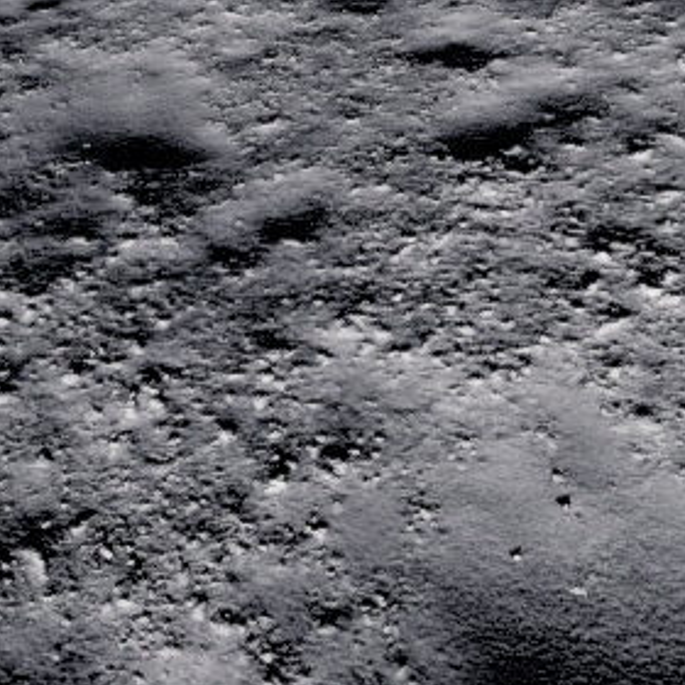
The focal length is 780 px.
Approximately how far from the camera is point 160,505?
3561 millimetres

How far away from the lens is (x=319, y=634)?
3228mm

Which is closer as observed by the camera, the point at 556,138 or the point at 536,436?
the point at 536,436

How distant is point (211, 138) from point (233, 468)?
2485mm

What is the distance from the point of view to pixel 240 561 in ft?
11.2

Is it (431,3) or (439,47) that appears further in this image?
(431,3)

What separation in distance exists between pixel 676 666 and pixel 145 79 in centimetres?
485

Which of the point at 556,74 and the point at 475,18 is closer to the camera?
the point at 556,74

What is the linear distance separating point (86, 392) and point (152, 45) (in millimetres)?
3418

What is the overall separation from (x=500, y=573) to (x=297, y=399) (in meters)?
1.13

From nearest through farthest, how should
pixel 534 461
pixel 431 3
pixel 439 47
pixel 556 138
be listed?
pixel 534 461 < pixel 556 138 < pixel 439 47 < pixel 431 3

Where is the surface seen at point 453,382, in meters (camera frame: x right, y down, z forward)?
(0.50, 0.15, 3.84)

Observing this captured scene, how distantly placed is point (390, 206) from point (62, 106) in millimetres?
2803

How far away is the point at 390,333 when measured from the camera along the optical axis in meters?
4.03

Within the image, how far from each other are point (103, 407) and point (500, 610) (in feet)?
6.44

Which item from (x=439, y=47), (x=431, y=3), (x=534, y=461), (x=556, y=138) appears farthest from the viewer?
(x=431, y=3)

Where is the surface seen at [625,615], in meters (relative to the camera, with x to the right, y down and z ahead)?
(1.01, 0.95, 3.23)

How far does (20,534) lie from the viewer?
351 centimetres

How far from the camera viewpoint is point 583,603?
3.26m

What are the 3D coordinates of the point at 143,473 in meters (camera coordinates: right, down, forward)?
(-0.92, 0.56, 3.65)

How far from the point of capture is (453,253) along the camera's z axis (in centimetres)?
432

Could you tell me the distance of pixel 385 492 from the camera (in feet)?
11.6

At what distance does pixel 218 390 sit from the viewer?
3889 millimetres
